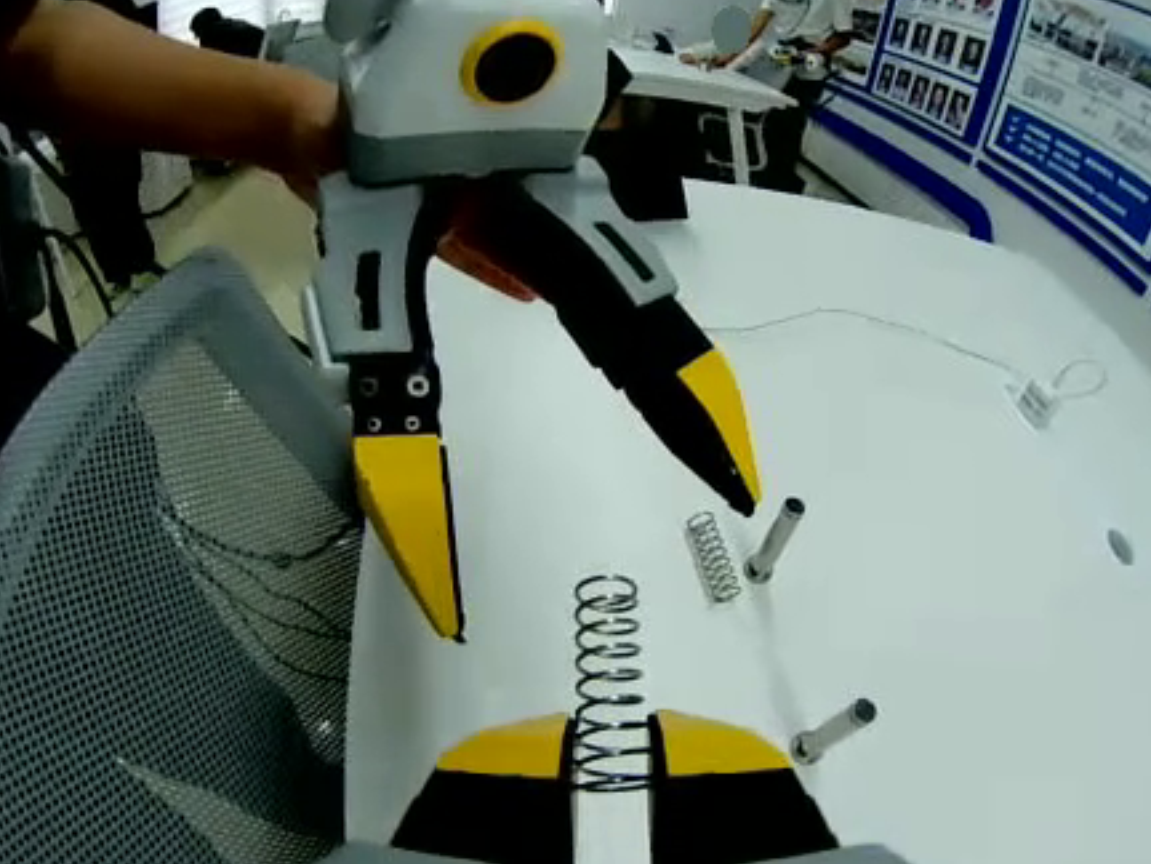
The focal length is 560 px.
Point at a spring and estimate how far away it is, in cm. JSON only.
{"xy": [718, 572], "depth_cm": 28.7}
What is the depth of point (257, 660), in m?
0.224
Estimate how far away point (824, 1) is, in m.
1.738
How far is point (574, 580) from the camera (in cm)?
28.3
